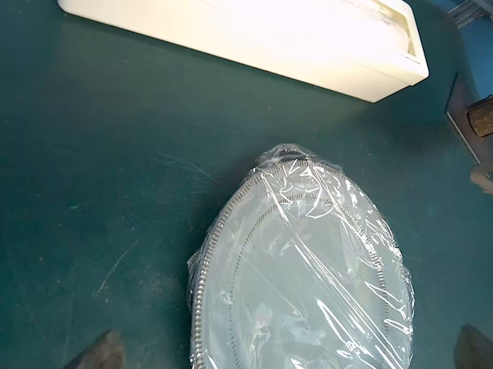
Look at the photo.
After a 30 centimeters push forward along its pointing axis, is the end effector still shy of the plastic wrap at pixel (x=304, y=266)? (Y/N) N.
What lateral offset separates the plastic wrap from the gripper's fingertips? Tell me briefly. Roughly 1.1 centimeters to the right for the plastic wrap.
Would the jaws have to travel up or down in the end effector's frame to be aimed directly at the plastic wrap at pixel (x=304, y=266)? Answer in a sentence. In the gripper frame, the vertical direction toward the plastic wrap at pixel (x=304, y=266) is down.
